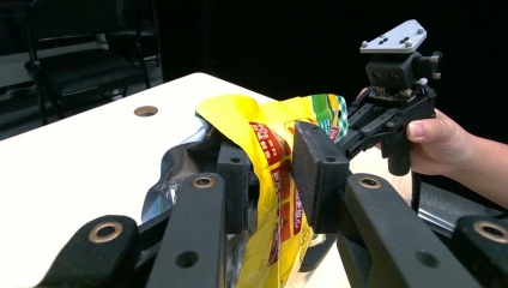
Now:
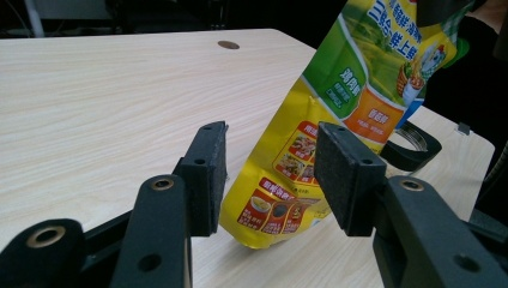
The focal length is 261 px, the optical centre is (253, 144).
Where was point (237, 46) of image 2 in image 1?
[156, 109]
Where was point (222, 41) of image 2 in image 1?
[139, 108]
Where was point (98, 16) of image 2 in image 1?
[23, 79]
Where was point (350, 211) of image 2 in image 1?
on the gripper
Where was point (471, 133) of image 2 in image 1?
hidden
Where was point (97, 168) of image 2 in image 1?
out of view
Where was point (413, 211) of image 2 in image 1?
on the gripper
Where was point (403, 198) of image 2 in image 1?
on the gripper
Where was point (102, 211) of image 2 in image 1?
out of view
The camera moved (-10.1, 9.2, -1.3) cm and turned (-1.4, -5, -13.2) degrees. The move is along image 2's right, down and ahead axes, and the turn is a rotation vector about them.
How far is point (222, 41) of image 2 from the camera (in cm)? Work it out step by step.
In image 1: (139, 108)
Lens distortion: small
Without the rotation = (139, 108) rotated by (1.4, 5, 13.2) degrees = (176, 81)
Parallax in x = 176 − 222 = -46 px
Pixels from centre = 176 − 253 = -77 px
Depth = (focal length × move right − pixels from centre × move ahead) / parallax = (261 × (-10.1) − (-77) × (-1.3)) / (-46) = (-2636.1 − 100.1) / (-46) = -2736.2 / (-46) = 59.5 cm
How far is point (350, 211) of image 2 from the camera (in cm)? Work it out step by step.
In image 1: it moves with the camera, so can't triangulate
Depth ≈ 7.9 cm
